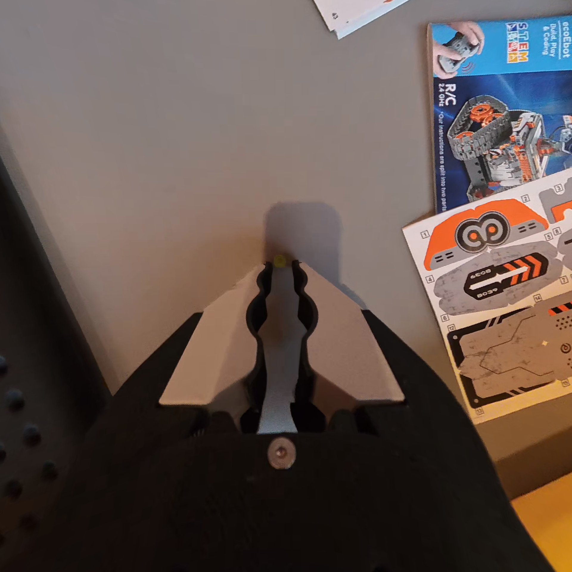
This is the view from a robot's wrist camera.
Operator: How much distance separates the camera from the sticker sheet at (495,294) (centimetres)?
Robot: 15.0
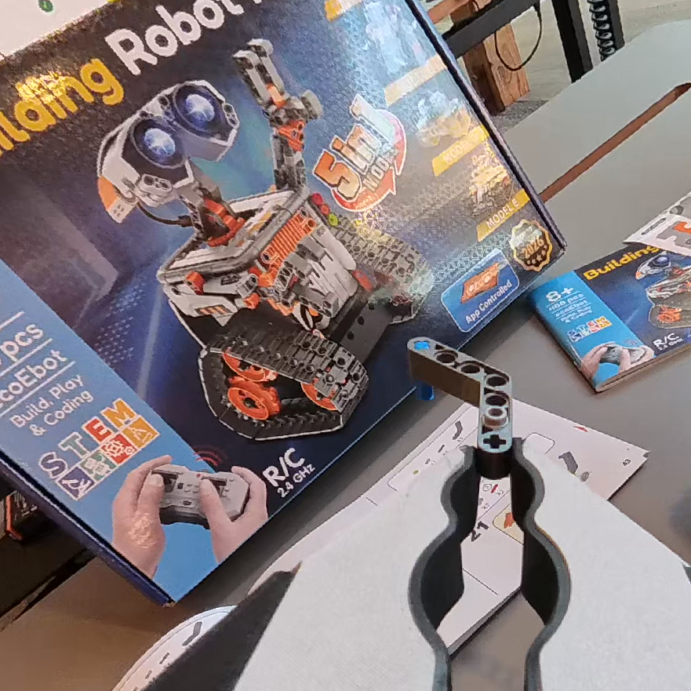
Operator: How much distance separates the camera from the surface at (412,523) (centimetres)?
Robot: 10.2
